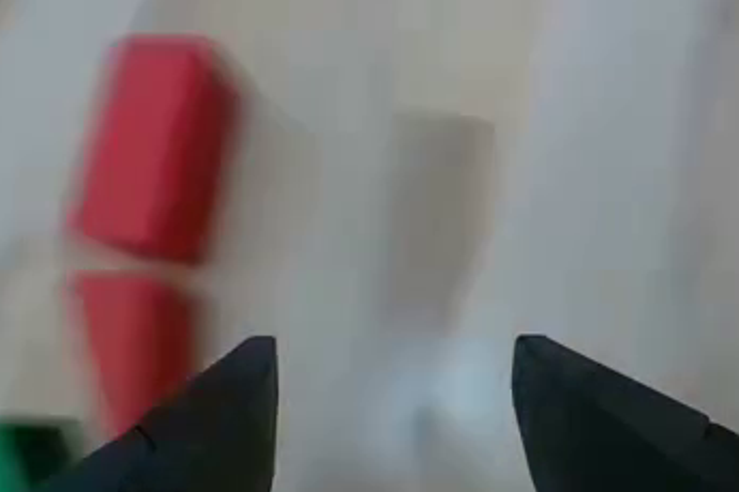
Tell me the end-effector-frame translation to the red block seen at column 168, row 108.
Left 5.5 cm / up 2.7 cm / forward 9.6 cm.

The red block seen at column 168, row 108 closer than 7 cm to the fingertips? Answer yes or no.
No.

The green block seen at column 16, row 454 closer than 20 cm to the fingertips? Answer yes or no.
Yes.

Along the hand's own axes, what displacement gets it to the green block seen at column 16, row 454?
Left 8.9 cm / down 5.2 cm / forward 4.9 cm.

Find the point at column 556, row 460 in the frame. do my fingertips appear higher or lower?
Higher.

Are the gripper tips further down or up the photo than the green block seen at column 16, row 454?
Up.

